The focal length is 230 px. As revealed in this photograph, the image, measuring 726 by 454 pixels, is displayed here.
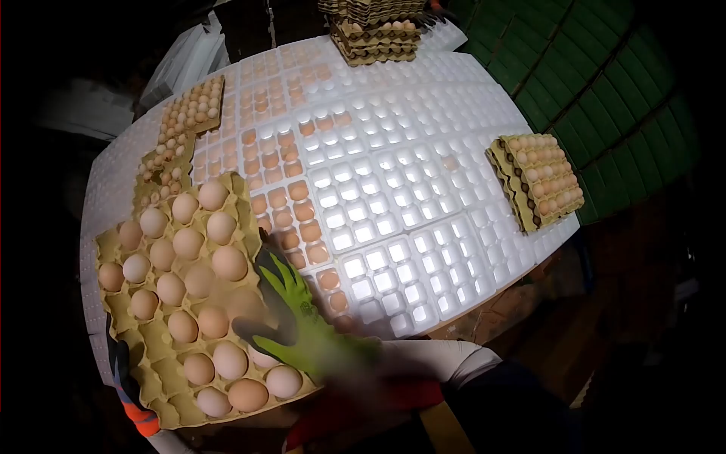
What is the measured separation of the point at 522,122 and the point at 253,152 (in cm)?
102.1

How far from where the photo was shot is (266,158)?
0.616 meters

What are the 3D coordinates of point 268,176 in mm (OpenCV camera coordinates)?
(-251, -141, 606)

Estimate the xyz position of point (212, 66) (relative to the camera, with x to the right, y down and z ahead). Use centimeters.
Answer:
(-147.6, -162.8, 157.9)

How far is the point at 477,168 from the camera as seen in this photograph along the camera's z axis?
25.06 inches

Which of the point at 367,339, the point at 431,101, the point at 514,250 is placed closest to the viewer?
the point at 367,339

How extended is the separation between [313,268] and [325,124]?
1.394 feet

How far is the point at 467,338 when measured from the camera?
1.236 meters

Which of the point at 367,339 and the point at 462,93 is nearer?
the point at 367,339

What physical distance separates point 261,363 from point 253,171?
53.8 cm

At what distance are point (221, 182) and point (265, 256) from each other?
114mm

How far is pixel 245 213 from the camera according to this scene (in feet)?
0.911

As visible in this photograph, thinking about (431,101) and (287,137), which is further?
(431,101)

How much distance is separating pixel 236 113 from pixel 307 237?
50.4cm

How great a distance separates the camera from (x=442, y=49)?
0.804 metres

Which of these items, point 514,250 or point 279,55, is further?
point 279,55

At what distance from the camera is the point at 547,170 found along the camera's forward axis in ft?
1.624

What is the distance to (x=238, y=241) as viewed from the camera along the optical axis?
237mm

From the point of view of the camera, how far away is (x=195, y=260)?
0.236 meters

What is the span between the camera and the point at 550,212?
47.0cm

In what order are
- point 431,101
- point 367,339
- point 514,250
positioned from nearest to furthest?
point 367,339 → point 514,250 → point 431,101

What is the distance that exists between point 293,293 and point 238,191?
161 mm

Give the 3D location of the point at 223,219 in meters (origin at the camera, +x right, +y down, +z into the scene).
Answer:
(-0.157, -0.009, 0.238)
